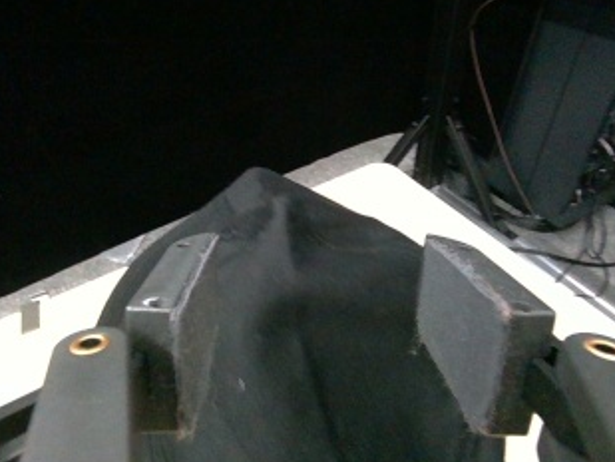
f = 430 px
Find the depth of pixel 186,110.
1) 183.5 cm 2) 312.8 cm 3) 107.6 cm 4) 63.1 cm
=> 3) 107.6 cm
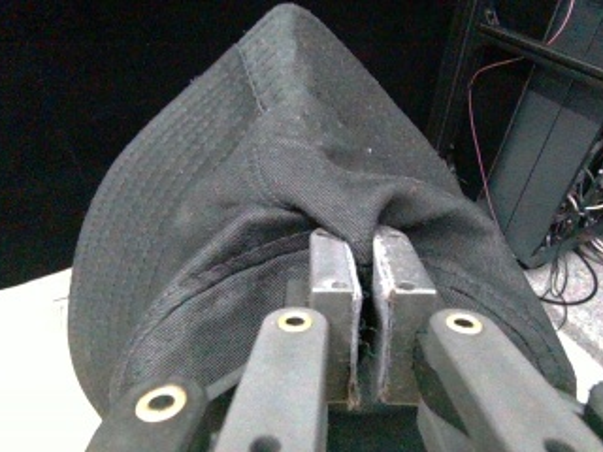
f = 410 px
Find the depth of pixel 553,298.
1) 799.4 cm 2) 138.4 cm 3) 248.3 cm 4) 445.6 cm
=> 2) 138.4 cm
